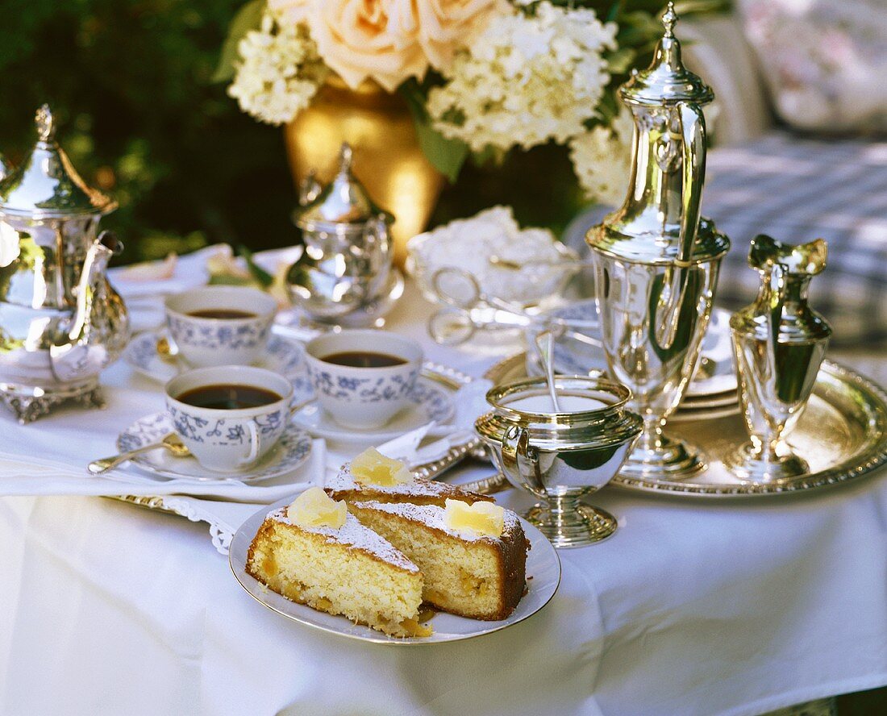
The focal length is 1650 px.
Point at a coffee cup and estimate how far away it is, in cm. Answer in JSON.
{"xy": [229, 414], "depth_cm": 118.8}
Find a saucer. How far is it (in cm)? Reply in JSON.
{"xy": [197, 472], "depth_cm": 121.5}
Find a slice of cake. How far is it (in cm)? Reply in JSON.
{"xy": [337, 565], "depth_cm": 104.9}
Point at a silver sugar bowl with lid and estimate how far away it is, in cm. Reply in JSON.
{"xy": [339, 247], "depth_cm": 150.0}
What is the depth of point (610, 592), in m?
1.132
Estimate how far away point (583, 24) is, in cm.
145.2
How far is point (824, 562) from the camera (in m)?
1.228
